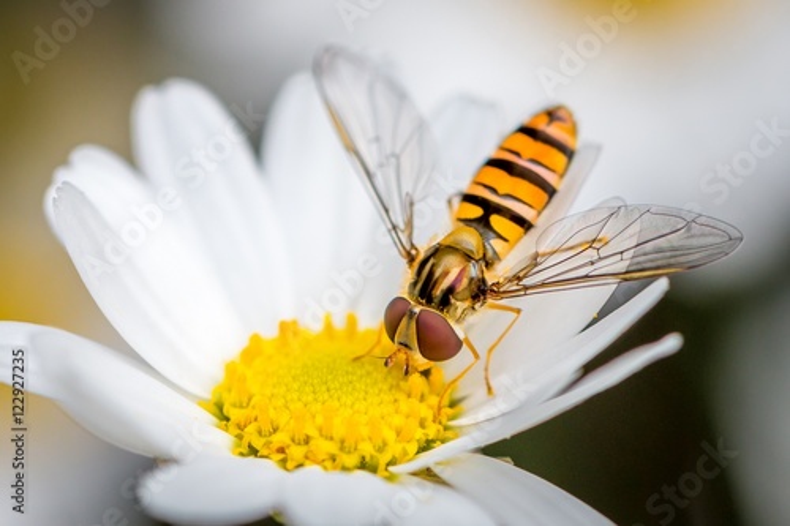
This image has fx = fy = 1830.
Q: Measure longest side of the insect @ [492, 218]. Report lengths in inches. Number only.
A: 0.6
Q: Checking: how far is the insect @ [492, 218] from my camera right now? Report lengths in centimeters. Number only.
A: 7.3
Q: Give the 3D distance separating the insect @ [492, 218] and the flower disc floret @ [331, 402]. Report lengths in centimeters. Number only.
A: 1.0
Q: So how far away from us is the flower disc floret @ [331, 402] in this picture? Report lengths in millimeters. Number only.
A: 70
